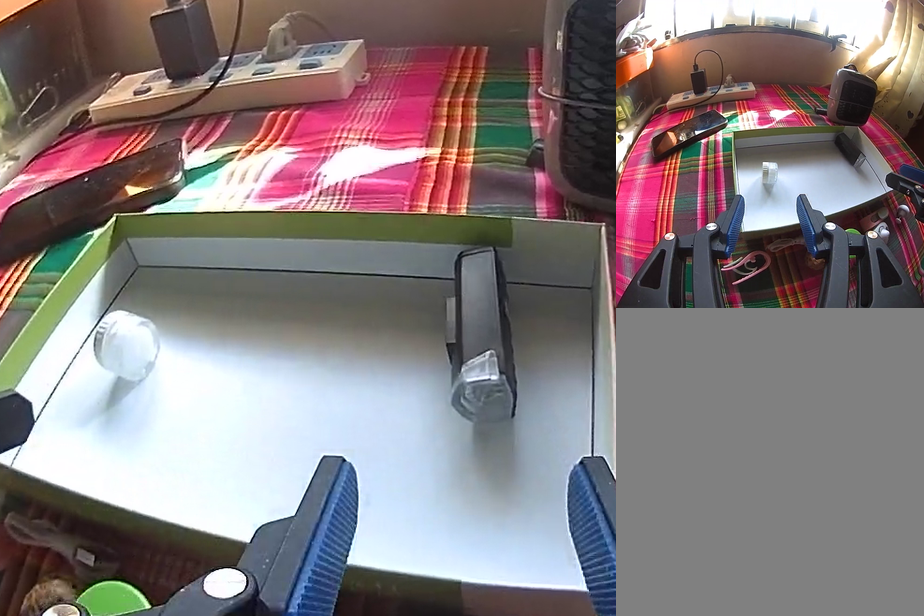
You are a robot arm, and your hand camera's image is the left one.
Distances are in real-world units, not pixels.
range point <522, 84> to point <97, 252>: 32.1 cm.
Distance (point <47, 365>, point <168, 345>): 6.2 cm.
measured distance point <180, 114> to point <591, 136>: 35.2 cm.
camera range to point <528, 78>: 40.1 cm.
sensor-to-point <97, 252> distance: 28.3 cm.
